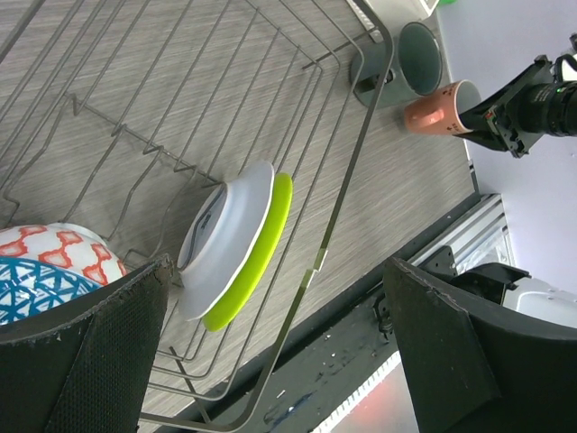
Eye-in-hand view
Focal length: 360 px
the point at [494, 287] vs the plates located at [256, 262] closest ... plates located at [256, 262]
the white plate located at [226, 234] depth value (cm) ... 26
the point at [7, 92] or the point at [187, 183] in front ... point at [7, 92]
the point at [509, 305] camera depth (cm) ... 42
